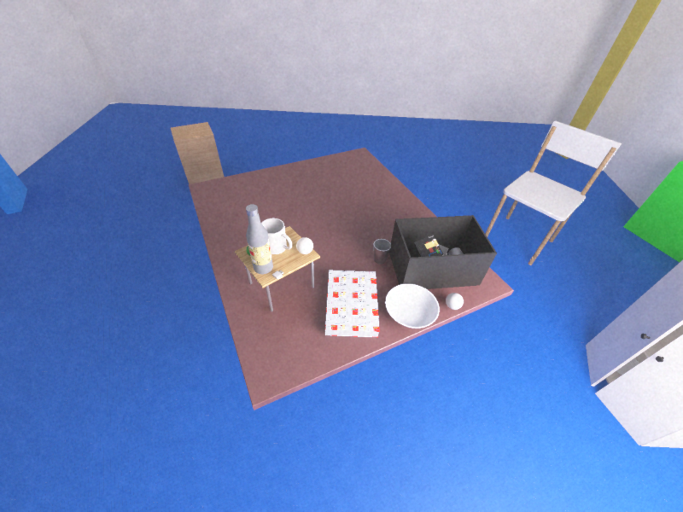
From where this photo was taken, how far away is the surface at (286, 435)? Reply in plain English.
1629 mm or so.

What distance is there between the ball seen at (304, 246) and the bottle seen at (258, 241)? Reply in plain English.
I'd say 168 mm.

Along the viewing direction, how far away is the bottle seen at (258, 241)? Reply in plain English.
The bottle seen at (258, 241) sits about 916 mm away.

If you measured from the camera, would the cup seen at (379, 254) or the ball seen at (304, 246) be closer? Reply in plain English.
The ball sits closer.

